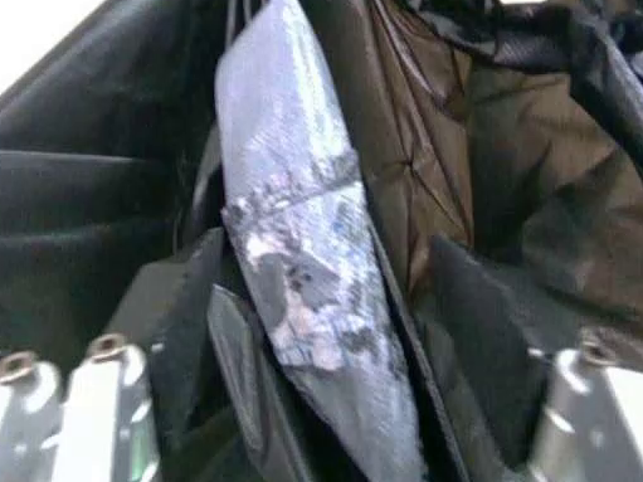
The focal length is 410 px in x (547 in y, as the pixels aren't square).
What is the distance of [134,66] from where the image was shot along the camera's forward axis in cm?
17.2

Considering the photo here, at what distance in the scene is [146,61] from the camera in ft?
0.576

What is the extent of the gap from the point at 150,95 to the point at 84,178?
41 mm

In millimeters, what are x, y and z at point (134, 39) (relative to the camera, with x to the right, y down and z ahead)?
(-80, -64, 169)

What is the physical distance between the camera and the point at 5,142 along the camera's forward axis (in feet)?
0.463

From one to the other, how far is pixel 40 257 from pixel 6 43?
0.067 meters

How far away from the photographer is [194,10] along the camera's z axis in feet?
0.613

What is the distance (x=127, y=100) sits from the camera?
6.80 inches

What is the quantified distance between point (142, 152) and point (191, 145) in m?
0.026

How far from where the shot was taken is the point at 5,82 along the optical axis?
158 mm

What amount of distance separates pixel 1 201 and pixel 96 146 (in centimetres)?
3.9

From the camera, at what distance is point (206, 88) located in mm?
200

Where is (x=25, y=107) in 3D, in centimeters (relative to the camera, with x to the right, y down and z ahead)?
(-11.1, -3.8, 14.4)

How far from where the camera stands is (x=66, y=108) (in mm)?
155

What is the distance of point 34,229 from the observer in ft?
0.495

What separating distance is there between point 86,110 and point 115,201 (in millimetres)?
31

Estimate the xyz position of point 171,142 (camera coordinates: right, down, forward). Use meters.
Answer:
(-0.073, -0.036, 0.195)

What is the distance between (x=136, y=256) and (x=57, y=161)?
0.152 ft
